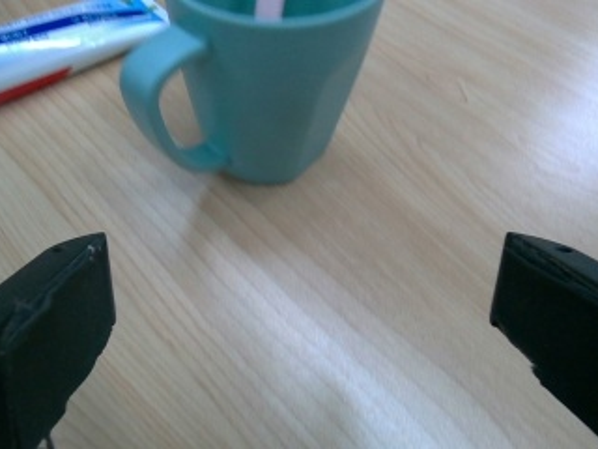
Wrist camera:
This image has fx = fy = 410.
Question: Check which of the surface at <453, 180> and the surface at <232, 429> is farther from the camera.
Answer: the surface at <453, 180>

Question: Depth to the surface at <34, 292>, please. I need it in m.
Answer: approx. 0.060 metres

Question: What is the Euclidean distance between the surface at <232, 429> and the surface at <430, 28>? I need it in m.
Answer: approx. 0.288 metres

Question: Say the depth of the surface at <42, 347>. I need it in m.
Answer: approx. 0.060 metres

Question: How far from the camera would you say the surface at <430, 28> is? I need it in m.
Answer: approx. 0.298 metres

